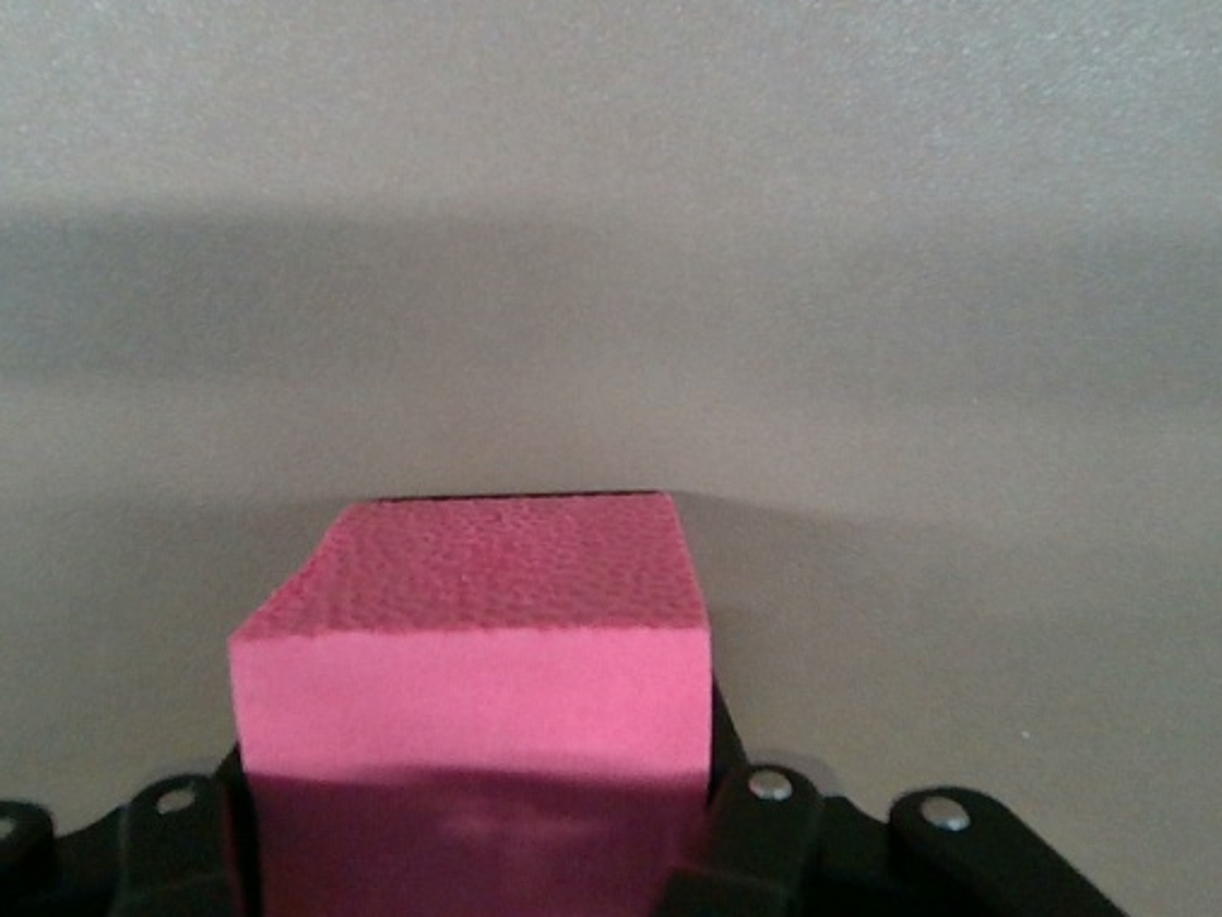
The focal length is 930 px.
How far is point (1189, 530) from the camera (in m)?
0.171
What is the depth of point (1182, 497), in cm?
17.0
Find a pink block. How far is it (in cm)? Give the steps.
Location: (475, 687)
Endpoints: (238, 721), (707, 707)
Size in the image = sqrt((707 - 238)^2 + (721 - 707)^2) = 469 px
Actual size: about 5.7 cm
Depth = focal length * actual size / size in the image = 930 * 5.7 / 469 = 11.3 cm
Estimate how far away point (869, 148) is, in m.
0.160
